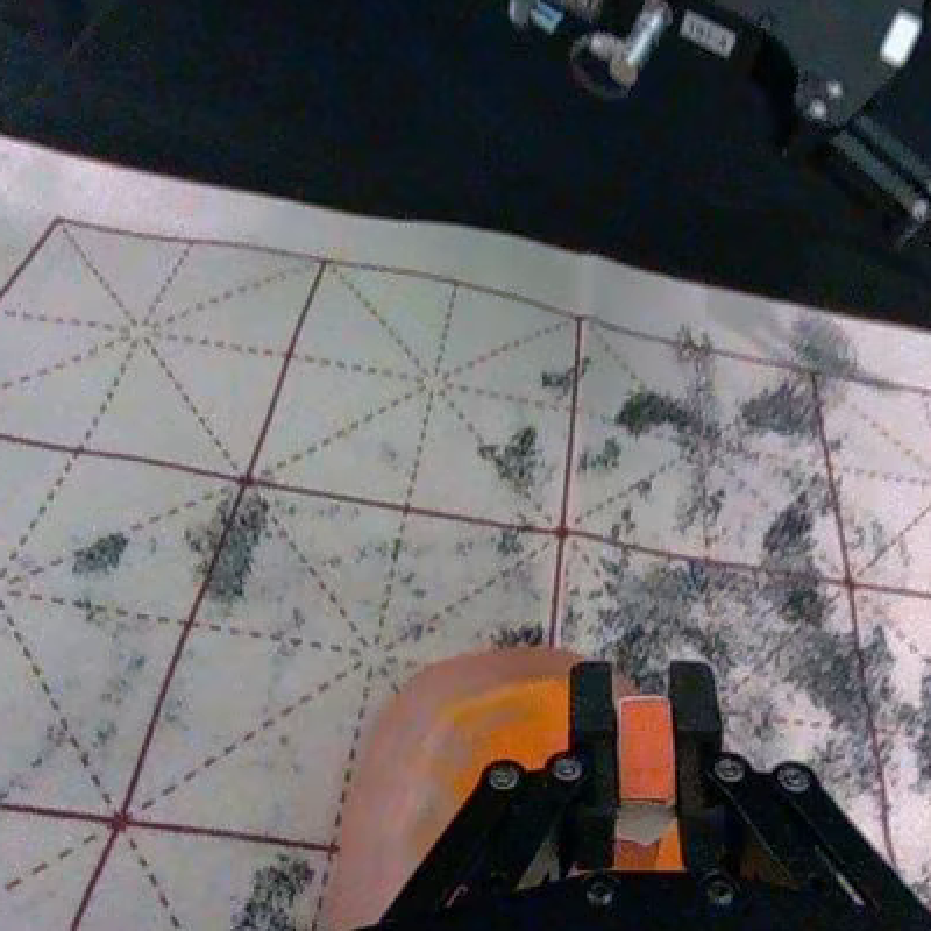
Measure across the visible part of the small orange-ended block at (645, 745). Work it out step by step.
Actual span ≈ 1.7 cm
Edges: (644, 696), (647, 801)
Span in pixels = √((647 - 644)² + (801 - 696)²) = 105 px
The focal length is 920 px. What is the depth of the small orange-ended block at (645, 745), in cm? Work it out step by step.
Distance = focal length · actual span / span in pixels = 920 · 1.7 / 105 = 14.9 cm
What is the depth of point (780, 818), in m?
0.137
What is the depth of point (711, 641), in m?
0.281
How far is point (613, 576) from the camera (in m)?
0.287
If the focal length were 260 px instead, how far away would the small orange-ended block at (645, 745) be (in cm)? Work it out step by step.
Distance = focal length · actual span / span in pixels = 260 · 1.7 / 105 = 4.2 cm
